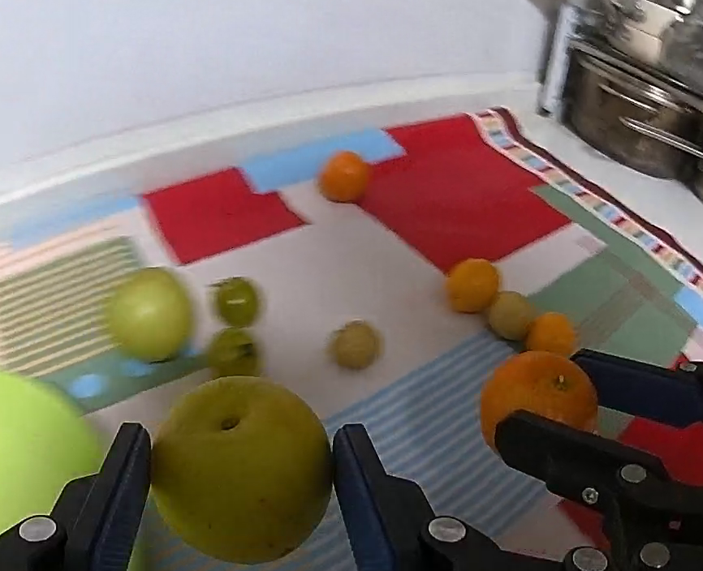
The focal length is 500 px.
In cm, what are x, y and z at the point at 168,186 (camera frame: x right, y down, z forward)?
(-14.1, -7.9, 36.7)

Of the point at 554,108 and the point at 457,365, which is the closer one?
the point at 457,365

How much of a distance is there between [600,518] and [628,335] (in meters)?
0.154

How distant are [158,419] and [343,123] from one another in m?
0.327

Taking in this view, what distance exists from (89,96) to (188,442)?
0.999 ft

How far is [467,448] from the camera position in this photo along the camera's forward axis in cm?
24.0

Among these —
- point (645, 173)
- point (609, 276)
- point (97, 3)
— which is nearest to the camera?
point (97, 3)

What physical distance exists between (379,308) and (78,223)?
22.4 cm

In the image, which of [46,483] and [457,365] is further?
[457,365]

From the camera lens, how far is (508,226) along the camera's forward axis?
0.407m

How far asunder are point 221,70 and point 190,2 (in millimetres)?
64

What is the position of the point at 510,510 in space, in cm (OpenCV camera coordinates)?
(8.1, 10.5, 21.6)

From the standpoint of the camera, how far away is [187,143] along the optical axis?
1.212ft

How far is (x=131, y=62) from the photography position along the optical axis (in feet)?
1.024

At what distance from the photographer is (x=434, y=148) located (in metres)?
0.484

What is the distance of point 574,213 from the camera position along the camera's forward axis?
0.446 metres

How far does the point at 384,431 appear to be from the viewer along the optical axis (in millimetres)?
243

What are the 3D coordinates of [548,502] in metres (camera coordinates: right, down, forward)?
(0.104, 0.105, 0.221)

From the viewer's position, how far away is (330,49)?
0.420m

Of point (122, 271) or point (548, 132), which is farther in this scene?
point (548, 132)

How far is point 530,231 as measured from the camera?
40.6 centimetres

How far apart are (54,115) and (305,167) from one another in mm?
211

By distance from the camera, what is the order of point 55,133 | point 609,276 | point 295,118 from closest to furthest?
point 55,133 → point 609,276 → point 295,118
